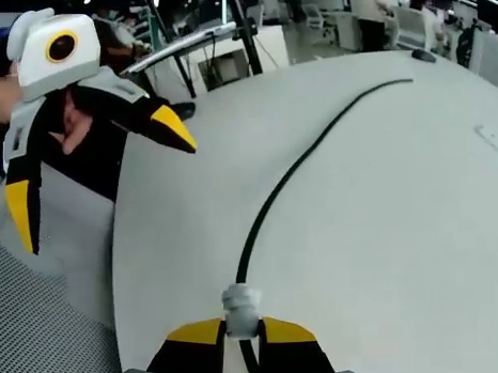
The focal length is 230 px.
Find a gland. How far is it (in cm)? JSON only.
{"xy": [242, 309], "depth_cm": 11.5}
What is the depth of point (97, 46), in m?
0.125
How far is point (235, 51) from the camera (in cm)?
165.1
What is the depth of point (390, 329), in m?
0.115
